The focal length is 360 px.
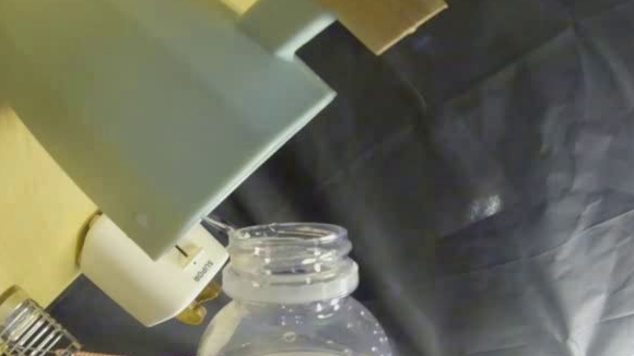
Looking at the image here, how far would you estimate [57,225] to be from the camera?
0.292 m

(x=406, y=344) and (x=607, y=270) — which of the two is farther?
(x=406, y=344)

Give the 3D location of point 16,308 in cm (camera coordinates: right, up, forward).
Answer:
(-29.7, -13.0, 23.7)

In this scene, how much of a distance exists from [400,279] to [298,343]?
96.9 centimetres

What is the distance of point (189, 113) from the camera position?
74 mm

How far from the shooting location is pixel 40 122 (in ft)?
0.293

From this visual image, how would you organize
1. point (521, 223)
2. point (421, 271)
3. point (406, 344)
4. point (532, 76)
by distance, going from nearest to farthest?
point (532, 76) < point (521, 223) < point (421, 271) < point (406, 344)

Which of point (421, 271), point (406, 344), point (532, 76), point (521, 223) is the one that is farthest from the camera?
point (406, 344)

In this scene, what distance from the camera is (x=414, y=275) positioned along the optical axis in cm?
95.6

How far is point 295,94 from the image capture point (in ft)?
0.263

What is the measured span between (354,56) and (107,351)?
961 millimetres

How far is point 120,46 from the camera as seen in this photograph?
0.249 feet

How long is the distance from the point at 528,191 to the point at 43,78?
0.837m

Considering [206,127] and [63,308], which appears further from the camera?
[63,308]

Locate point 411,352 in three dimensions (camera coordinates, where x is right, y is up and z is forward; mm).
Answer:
(356, -712, 1127)

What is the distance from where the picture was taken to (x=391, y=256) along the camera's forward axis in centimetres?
95.6

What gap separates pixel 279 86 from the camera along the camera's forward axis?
7.9 cm

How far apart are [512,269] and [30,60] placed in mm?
988

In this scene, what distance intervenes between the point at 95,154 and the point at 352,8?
7.4 cm

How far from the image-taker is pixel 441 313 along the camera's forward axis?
985mm

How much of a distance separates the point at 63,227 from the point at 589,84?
3.018ft

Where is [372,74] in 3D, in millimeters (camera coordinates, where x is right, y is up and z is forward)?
(120, 263, 753)

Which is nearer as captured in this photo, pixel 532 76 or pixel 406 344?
pixel 532 76
